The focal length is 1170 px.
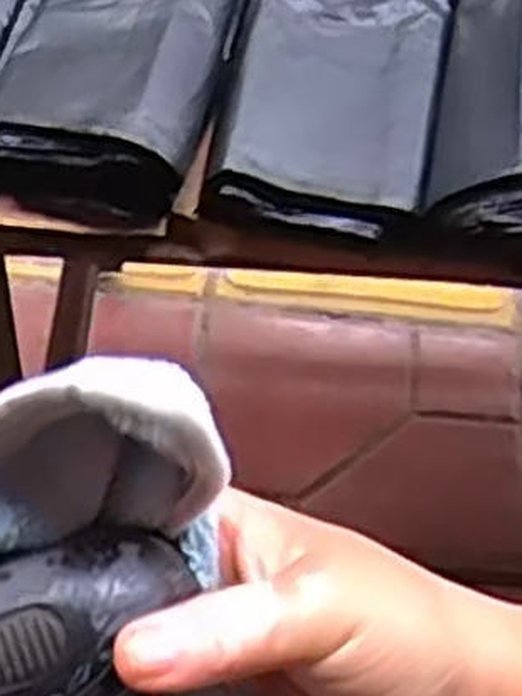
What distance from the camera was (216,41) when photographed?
1.631 ft

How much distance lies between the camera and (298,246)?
47.2cm

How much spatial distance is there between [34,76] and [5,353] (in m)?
0.157

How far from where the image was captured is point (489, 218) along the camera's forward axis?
0.430 metres

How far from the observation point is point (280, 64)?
0.480 m

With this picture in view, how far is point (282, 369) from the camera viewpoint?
109.1 centimetres

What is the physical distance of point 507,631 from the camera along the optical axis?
1.149 ft

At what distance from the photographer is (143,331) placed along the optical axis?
114.5 centimetres

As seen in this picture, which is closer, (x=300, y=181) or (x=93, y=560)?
(x=93, y=560)

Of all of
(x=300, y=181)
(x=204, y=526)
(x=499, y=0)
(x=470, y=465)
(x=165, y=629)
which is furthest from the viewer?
(x=470, y=465)

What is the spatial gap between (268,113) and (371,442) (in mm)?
664

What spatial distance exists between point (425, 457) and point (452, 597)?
2.432 feet

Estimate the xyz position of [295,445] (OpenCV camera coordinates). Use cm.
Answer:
(3.2, 9.1, 109.8)

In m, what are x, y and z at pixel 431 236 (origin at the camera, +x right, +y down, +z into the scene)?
(0.065, -0.043, 0.449)

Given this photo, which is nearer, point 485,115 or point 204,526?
point 204,526

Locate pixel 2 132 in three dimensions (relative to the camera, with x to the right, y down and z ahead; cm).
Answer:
(-10.2, -8.5, 45.6)

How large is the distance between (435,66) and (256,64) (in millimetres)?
77

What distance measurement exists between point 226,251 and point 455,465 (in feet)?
2.122

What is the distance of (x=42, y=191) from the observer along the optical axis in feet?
1.523

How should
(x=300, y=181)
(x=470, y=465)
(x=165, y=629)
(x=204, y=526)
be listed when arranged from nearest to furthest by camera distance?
(x=165, y=629)
(x=204, y=526)
(x=300, y=181)
(x=470, y=465)

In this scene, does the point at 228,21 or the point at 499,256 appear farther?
the point at 228,21

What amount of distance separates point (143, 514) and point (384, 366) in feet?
2.586

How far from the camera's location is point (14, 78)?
47.3 cm
